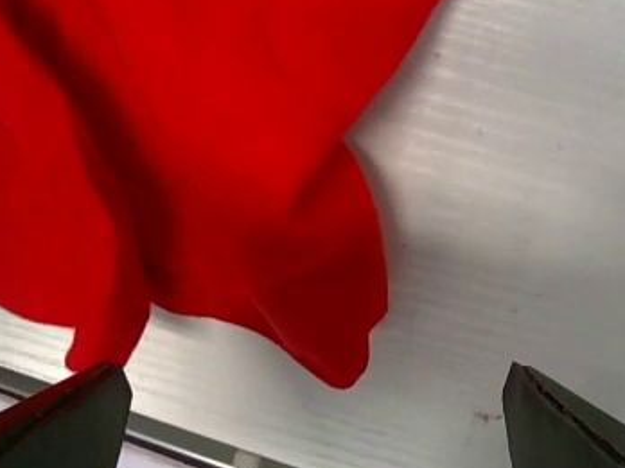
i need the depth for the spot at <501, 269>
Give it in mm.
~163 millimetres.
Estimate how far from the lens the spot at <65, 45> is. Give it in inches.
~6.4 inches.
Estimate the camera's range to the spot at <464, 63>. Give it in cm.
~14.7 centimetres.
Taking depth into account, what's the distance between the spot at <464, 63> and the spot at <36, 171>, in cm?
~9.6 centimetres.
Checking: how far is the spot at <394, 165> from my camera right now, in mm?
~162 millimetres.
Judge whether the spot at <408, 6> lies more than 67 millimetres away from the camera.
Yep.
